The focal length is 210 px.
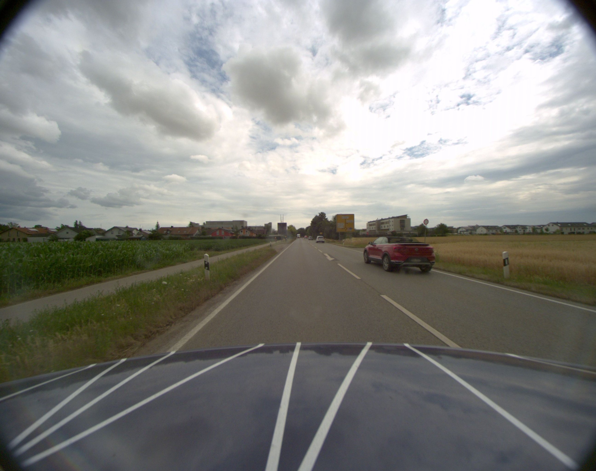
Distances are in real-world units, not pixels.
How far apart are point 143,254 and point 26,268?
6202 mm

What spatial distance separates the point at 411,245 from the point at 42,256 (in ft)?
46.5

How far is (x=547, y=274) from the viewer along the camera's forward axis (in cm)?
692

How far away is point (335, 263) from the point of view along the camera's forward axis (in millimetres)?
12132

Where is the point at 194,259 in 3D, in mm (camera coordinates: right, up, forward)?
(-8334, -1695, 16636)

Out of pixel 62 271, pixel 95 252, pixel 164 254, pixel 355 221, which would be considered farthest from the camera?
pixel 355 221

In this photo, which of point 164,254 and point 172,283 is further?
point 164,254

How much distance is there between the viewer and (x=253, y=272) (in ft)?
31.5

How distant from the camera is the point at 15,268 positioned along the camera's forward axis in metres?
6.80

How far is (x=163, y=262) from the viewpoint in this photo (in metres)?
14.2

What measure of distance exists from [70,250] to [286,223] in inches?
1459

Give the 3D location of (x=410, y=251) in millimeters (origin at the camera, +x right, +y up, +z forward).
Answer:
(3708, -437, 6983)

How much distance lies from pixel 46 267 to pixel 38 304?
81.3 inches

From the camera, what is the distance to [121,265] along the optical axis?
10869mm

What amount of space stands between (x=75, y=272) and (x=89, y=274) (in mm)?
723

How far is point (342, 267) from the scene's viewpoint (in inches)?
413

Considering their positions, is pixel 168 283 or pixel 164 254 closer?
pixel 168 283

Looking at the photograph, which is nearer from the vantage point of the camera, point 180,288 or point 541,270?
point 180,288

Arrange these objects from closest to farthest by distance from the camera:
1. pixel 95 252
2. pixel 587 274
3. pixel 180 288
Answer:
pixel 180 288
pixel 587 274
pixel 95 252

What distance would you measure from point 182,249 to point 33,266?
35.1 ft

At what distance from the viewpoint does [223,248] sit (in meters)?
25.9

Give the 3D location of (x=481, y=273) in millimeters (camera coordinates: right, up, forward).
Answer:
(7217, -1392, 8303)

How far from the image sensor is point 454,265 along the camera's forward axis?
6.36m
